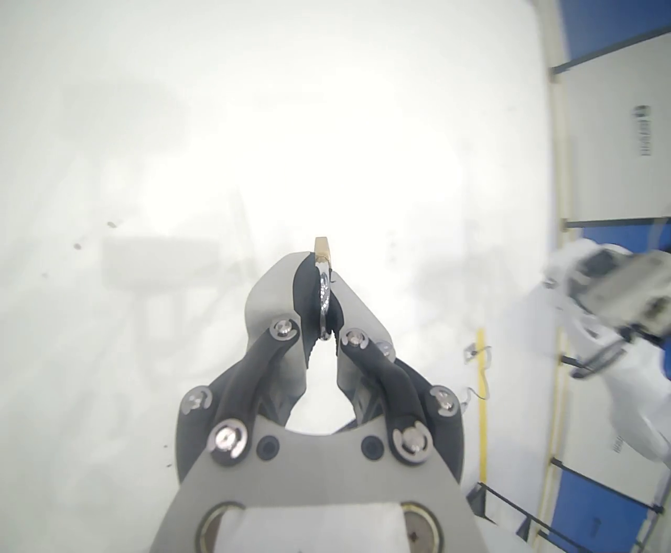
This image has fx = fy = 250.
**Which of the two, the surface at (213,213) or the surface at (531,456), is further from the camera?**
surface at (531,456)

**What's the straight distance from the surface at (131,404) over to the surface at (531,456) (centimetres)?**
398.9

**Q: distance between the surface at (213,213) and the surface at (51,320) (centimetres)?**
12.2

